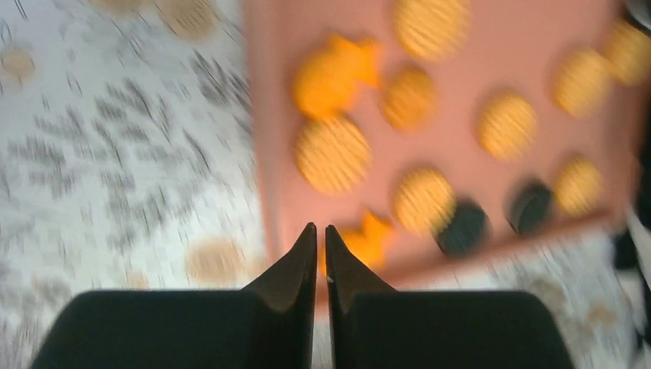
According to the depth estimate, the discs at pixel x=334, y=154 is 0.22 m from the camera.
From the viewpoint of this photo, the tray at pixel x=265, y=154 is 0.22 m away.
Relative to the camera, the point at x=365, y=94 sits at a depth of 0.21 m.
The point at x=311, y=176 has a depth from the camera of 0.22 m.
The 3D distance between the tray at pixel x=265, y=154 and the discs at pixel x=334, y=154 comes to 0.05 m.
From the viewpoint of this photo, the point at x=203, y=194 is 0.22 m away.
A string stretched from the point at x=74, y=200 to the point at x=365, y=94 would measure 0.19 m.
